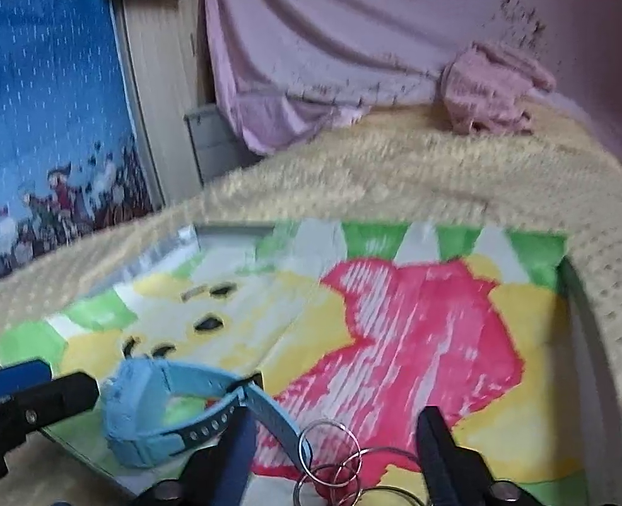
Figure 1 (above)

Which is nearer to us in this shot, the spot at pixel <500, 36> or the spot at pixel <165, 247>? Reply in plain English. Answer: The spot at pixel <165, 247>.
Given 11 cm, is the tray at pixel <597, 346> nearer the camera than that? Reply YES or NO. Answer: NO.
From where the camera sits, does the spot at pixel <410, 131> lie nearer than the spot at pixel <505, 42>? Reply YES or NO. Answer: YES.
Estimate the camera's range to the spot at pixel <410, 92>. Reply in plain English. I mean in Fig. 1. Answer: I'd estimate 111.8 cm.
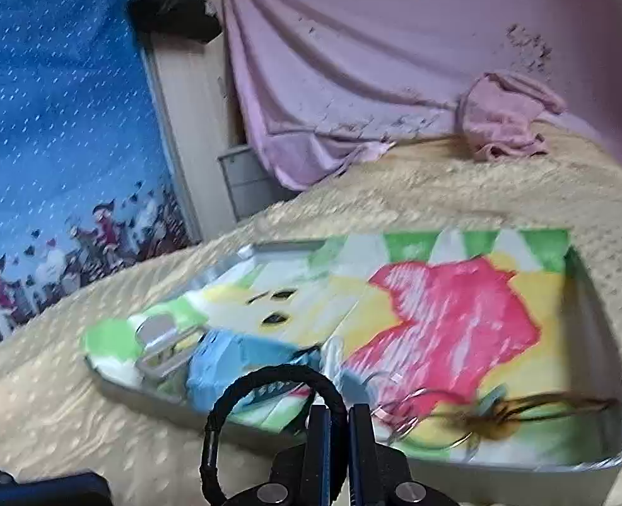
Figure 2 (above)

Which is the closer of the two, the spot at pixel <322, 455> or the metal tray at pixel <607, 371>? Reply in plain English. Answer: It's the spot at pixel <322, 455>.
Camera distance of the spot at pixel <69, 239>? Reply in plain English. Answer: The spot at pixel <69, 239> sits about 87.5 cm away.
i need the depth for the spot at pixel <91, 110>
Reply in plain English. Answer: The spot at pixel <91, 110> sits about 94.6 cm away.
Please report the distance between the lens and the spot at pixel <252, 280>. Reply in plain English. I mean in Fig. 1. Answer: Approximately 32.0 cm.
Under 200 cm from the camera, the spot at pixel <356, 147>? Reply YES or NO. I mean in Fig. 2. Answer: YES.
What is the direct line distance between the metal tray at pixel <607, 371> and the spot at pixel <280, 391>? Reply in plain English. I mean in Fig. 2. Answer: I get 18.7 cm.
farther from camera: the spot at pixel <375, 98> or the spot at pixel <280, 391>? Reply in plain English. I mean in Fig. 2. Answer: The spot at pixel <375, 98>.
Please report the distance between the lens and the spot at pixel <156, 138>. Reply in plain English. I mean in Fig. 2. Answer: It's 118.7 cm away.
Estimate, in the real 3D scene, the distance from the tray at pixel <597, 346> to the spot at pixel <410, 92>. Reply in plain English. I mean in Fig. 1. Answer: The distance is about 112.0 cm.
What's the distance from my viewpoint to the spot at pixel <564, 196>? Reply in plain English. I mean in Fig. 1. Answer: Roughly 42.7 cm from the viewpoint.
